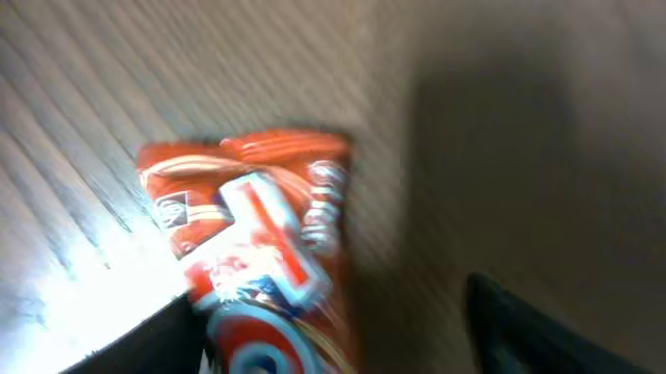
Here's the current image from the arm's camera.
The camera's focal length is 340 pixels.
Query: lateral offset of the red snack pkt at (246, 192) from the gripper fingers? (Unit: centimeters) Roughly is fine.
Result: 2cm to the left.
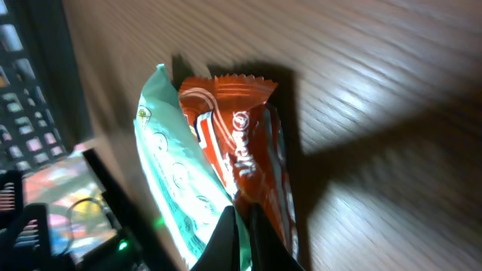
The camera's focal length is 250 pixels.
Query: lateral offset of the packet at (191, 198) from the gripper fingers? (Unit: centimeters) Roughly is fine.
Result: 2cm to the left.
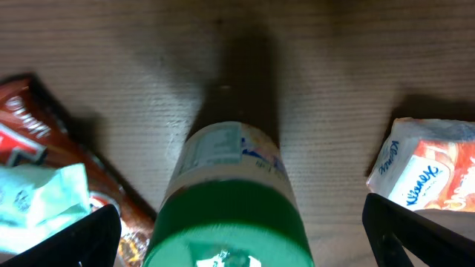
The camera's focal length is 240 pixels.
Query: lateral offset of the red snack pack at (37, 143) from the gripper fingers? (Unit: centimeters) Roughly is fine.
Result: 11cm to the left.
